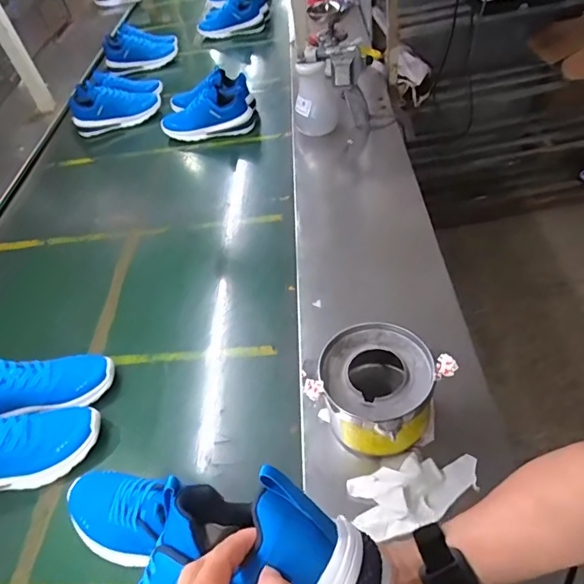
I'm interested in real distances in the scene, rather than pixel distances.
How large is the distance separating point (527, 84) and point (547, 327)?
2.522ft

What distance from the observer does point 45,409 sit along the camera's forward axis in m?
0.68

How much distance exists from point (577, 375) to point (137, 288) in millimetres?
1240

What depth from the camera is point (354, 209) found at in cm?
131.3

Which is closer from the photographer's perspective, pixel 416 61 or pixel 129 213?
pixel 129 213

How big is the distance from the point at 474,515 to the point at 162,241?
2.743ft

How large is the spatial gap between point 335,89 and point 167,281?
0.60 metres

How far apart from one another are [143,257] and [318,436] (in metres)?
0.60

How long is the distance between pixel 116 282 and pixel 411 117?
108.6 centimetres

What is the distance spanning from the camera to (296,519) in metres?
0.28

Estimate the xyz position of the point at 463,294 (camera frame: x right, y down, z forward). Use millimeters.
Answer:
(593, 10, 1561)

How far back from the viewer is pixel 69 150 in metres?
1.37

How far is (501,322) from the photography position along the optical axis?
1484 mm

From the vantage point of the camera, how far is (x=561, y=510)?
32.2 centimetres

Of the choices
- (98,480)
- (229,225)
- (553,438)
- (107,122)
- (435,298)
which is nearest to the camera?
(98,480)

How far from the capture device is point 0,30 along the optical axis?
1.24 metres

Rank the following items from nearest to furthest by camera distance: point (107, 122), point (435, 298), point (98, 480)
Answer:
point (98, 480), point (435, 298), point (107, 122)

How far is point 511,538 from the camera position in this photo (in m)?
0.33

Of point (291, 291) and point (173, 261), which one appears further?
point (173, 261)

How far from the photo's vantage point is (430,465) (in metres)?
0.56

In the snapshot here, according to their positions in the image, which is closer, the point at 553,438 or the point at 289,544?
the point at 289,544

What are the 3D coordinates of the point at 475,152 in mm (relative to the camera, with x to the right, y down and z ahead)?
(646, -493, 1589)

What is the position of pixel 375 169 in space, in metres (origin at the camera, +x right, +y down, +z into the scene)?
(0.229, -0.336, 1.234)
